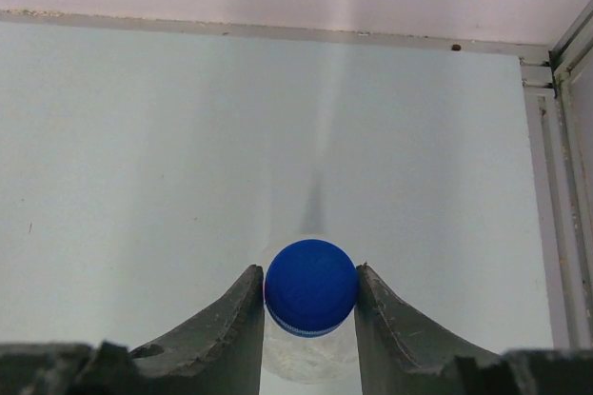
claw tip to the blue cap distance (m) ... 0.02
